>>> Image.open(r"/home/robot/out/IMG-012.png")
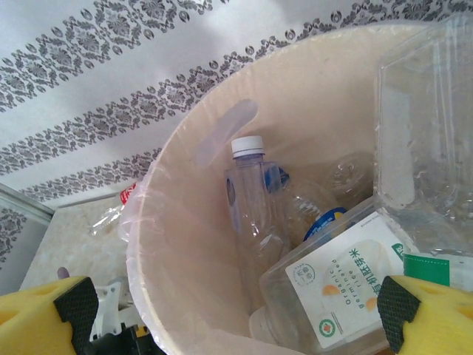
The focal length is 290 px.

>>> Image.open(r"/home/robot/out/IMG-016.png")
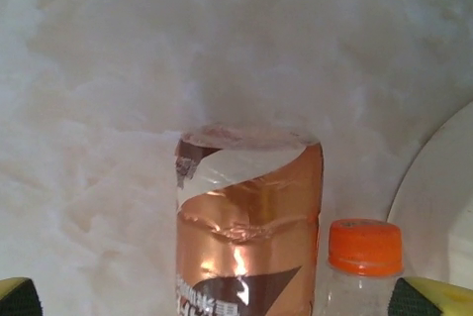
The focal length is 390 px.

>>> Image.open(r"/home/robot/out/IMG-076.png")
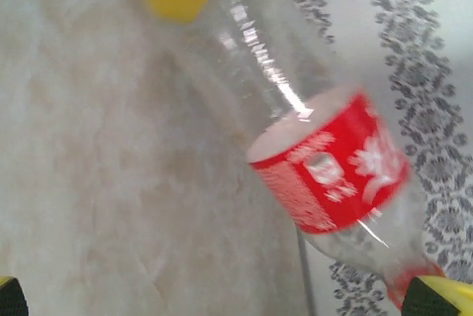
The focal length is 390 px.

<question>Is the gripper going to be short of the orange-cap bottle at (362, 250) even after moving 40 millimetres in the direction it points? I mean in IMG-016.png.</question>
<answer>yes</answer>
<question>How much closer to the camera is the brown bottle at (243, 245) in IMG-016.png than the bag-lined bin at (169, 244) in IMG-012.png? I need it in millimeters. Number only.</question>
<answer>89</answer>
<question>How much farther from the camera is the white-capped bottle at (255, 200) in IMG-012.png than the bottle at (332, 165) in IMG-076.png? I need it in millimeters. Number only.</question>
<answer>121</answer>
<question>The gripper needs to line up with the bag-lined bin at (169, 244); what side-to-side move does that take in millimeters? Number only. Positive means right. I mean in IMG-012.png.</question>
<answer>-50</answer>
